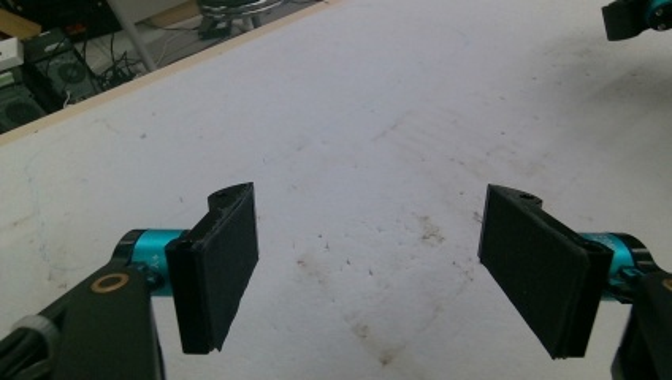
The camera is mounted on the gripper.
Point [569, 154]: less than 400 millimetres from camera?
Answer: Yes
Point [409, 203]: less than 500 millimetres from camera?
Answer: Yes
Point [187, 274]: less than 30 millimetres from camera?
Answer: No
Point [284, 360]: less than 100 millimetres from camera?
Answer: No
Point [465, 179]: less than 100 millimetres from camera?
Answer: No
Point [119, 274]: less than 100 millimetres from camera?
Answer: Yes
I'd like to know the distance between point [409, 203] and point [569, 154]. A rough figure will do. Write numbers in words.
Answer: One hundred seventeen millimetres
